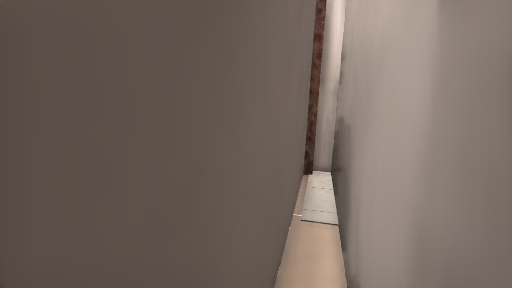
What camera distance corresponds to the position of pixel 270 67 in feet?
1.18

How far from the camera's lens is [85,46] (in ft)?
0.26

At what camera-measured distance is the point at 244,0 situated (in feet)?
0.74

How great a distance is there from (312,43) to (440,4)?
4.156 ft

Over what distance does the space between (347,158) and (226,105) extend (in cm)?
69.1

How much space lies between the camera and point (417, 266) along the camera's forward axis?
0.771ft

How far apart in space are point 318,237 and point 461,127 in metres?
0.72

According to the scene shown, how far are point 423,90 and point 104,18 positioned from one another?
0.835 ft

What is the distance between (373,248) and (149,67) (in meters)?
0.39

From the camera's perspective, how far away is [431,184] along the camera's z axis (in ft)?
0.72

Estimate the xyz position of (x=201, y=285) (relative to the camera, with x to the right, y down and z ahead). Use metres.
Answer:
(-0.034, 0.089, 0.184)

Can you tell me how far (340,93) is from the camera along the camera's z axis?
138.2 centimetres

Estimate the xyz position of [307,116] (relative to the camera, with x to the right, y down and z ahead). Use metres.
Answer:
(0.272, -0.146, 1.551)

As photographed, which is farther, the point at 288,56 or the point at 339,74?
the point at 339,74

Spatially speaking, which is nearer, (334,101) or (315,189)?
(315,189)

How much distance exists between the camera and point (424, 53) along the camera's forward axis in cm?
26.0

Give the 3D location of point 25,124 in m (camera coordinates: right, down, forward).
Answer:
(-0.051, -0.004, 0.065)

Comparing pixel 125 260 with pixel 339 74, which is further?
pixel 339 74

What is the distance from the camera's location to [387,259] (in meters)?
0.33

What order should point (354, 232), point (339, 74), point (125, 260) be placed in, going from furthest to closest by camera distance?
point (339, 74)
point (354, 232)
point (125, 260)

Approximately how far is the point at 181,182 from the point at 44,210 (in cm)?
7.4

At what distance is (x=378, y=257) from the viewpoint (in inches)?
14.49

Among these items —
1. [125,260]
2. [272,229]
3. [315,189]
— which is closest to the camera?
[125,260]
